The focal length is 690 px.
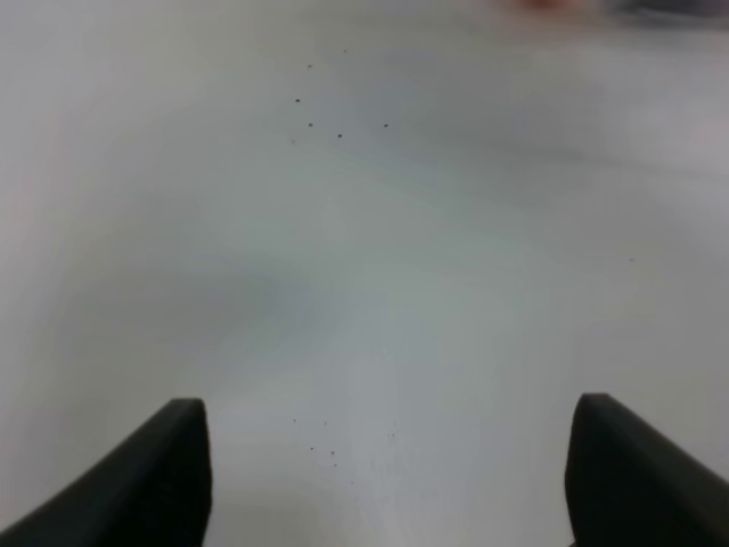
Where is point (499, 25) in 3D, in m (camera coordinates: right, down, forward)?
(0.102, -0.201, 0.555)

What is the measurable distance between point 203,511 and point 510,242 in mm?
333

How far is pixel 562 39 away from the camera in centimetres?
54.7

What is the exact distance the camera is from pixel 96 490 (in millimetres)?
90

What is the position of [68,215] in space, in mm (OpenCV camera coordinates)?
(-193, -40, 445)

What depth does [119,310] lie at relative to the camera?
403mm

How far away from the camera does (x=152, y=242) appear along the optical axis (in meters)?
0.43

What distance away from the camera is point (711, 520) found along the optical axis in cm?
8.1

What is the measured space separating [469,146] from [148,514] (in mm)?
417

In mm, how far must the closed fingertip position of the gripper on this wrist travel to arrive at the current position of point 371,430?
233

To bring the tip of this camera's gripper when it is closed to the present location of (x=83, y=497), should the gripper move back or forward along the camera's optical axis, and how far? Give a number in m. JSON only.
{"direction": "back", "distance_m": 0.035}

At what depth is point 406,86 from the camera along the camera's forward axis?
1.696ft

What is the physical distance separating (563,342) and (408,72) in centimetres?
25.2

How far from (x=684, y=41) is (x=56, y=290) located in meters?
0.49

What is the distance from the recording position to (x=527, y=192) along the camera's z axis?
1.481 ft

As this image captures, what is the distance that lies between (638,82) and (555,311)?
224mm

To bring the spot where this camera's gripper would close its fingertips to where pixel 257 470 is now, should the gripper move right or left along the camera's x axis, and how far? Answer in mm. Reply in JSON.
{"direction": "left", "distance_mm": 59}

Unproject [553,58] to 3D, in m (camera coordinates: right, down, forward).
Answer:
(0.140, -0.168, 0.535)

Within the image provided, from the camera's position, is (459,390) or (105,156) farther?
(105,156)

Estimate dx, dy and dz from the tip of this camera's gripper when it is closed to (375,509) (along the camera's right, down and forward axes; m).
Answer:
(-0.001, 0.080, 0.204)

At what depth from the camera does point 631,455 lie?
98 millimetres

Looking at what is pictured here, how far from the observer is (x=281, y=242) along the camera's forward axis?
43.1 cm

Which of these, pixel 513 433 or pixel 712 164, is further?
pixel 712 164

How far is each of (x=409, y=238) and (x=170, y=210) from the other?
156 millimetres

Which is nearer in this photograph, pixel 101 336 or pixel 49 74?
pixel 101 336
